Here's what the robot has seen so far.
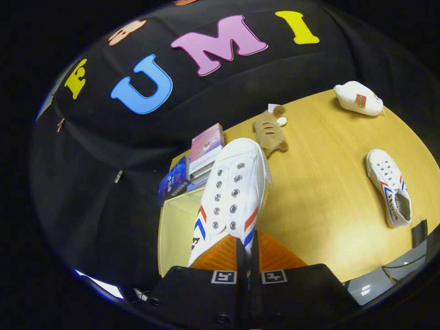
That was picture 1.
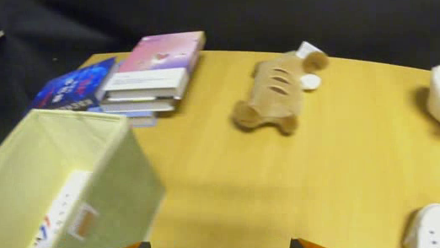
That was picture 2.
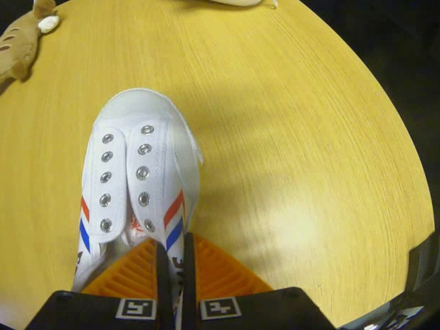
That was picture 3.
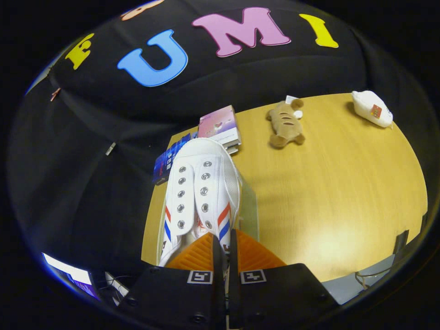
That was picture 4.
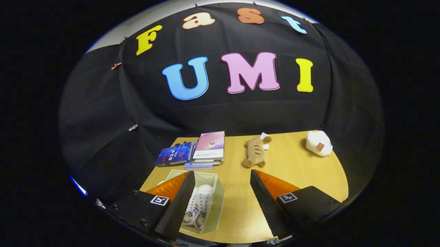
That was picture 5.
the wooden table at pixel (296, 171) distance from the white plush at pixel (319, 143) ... 21.1 cm
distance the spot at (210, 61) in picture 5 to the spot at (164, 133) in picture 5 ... 83.8 cm
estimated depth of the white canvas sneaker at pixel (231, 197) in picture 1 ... 14.5 cm
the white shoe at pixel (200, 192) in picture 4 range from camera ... 14.2 cm
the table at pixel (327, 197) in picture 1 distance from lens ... 30.1 cm
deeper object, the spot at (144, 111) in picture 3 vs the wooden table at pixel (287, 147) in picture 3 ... The wooden table at pixel (287, 147) in picture 3
